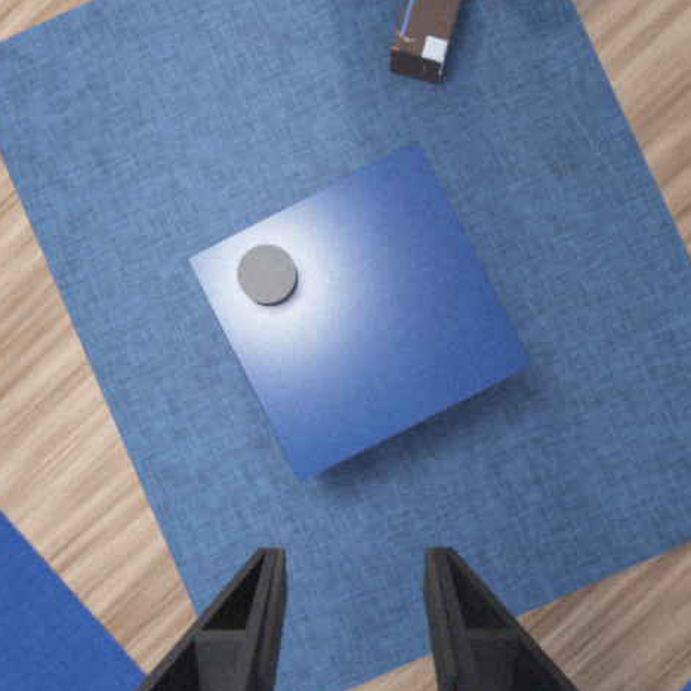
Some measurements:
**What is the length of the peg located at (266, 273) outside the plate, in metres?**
0.008

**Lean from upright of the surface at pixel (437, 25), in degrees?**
90

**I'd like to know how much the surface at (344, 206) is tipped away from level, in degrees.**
0

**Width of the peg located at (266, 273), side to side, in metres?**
0.022

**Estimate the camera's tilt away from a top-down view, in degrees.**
5

